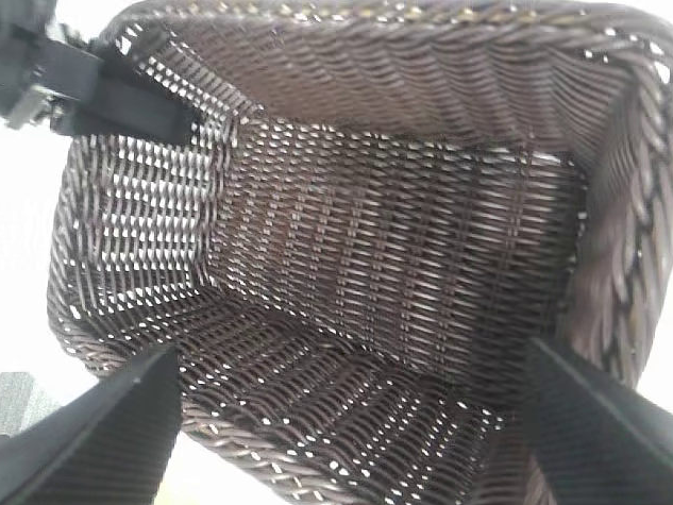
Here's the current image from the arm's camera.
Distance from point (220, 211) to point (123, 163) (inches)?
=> The distance of point (123, 163) from point (220, 211) is about 2.6 in.
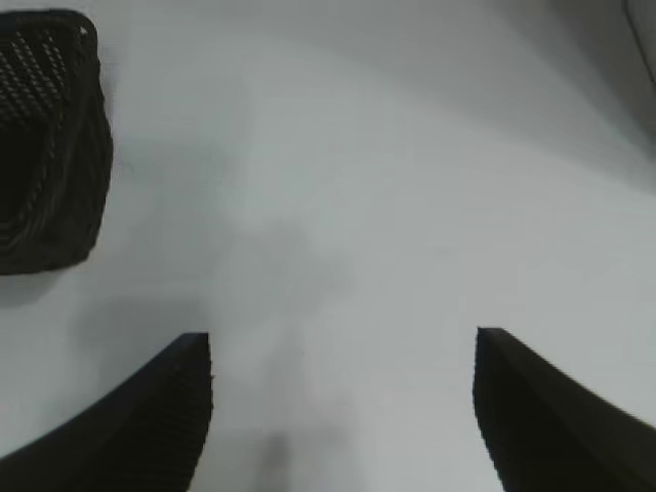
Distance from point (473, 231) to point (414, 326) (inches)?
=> The distance of point (414, 326) from point (473, 231) is about 3.4 in.
